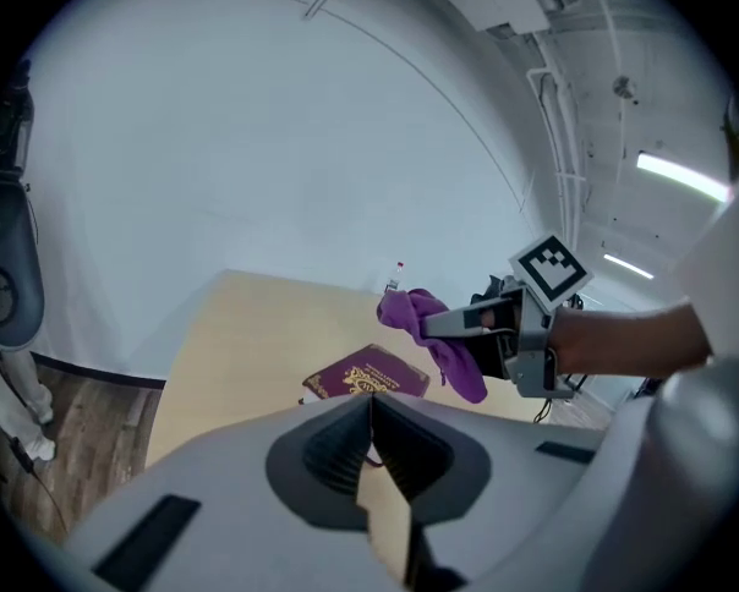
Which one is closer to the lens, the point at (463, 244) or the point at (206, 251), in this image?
The point at (206, 251)

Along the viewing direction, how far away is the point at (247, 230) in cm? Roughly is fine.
68 centimeters

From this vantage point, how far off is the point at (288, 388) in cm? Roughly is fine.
28 centimeters

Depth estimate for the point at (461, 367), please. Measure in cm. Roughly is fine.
19 centimeters

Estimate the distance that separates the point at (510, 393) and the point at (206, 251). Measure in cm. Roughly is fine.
127 centimeters

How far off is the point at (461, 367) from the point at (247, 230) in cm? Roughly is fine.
87 centimeters

